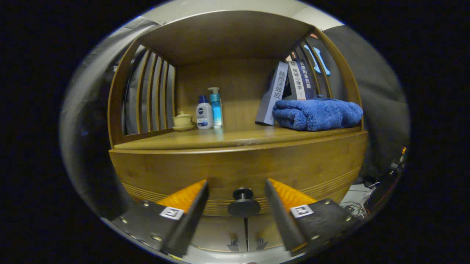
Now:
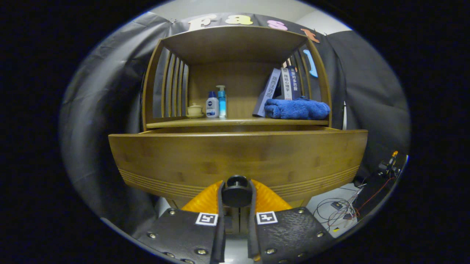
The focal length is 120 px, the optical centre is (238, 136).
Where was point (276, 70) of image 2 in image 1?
[282, 64]
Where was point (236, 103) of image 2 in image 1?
[234, 108]
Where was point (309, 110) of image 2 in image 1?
[344, 115]
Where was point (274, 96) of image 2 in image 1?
[284, 97]
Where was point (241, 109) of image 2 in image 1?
[240, 115]
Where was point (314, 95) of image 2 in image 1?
[333, 93]
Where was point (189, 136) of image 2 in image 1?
moved
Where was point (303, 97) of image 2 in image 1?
[321, 96]
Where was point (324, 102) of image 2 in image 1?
[353, 101]
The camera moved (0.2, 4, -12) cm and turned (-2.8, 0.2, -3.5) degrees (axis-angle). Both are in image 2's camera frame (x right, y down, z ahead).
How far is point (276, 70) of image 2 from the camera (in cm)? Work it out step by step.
In image 1: (282, 64)
Lens distortion: too large to triangulate
Depth ≈ 41.5 cm
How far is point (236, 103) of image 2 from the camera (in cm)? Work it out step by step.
In image 1: (234, 108)
Lens distortion: too large to triangulate
Depth ≈ 59.4 cm
